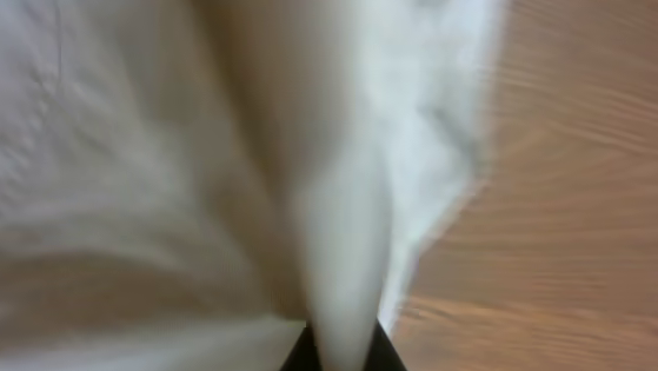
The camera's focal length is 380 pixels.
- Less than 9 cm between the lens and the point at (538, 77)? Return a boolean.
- false
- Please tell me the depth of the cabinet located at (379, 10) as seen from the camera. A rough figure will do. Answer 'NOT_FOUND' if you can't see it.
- NOT_FOUND
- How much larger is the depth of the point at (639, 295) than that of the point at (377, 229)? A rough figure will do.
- around 5 cm
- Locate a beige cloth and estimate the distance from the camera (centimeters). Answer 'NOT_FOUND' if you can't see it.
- (344, 287), 24 cm
